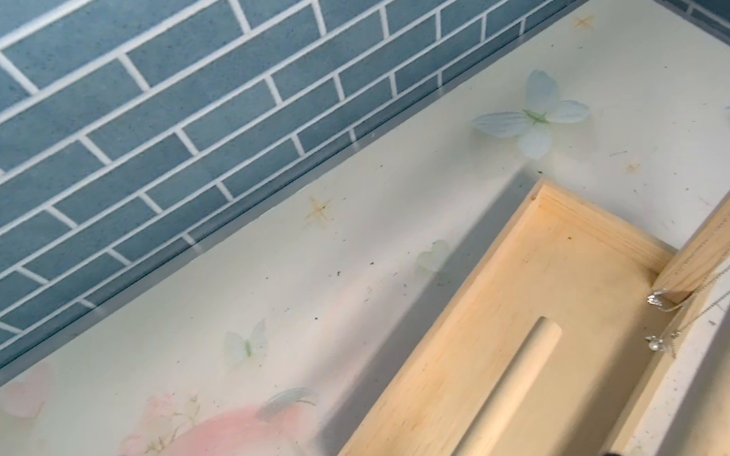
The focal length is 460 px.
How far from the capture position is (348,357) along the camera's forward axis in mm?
420

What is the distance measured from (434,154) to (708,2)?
382 millimetres

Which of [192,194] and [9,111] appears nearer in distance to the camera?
[9,111]

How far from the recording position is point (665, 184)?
0.43 meters

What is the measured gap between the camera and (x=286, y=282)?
18.22 inches

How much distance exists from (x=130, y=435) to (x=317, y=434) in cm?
17.3

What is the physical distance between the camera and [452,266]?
0.44 meters

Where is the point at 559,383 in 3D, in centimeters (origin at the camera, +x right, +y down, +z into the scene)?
(15.6, 11.6, 38.1)

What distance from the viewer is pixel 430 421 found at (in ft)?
1.26

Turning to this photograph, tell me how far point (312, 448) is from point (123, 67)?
31.7 cm

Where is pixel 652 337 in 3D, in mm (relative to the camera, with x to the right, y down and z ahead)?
(229, 81, 375)

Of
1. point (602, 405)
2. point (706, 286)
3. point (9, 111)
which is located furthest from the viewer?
point (602, 405)

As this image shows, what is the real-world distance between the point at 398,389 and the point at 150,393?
23.6 centimetres

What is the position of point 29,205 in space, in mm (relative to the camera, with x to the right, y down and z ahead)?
(-265, -18, 364)

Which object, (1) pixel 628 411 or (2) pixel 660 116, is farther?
(2) pixel 660 116

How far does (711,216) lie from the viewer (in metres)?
0.29

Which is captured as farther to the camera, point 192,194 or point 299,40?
point 192,194

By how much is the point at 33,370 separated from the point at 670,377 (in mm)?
584

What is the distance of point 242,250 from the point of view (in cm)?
48.7

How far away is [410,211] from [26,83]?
0.33 m

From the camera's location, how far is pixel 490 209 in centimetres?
45.7

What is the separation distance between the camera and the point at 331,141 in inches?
20.54

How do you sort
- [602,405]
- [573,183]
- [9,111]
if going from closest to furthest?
1. [9,111]
2. [602,405]
3. [573,183]
